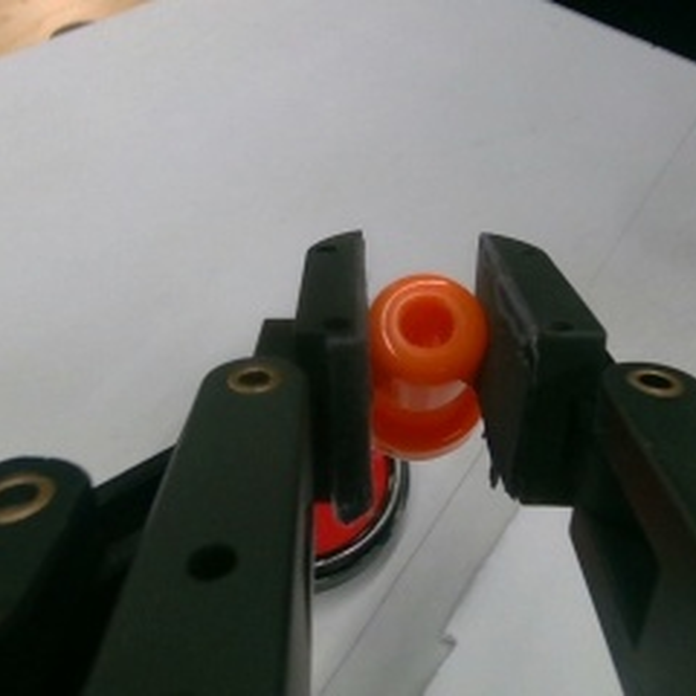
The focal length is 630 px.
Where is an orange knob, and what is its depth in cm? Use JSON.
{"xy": [424, 314], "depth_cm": 10.3}
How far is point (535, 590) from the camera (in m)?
0.181
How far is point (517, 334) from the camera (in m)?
0.085
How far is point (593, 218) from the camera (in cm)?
30.0
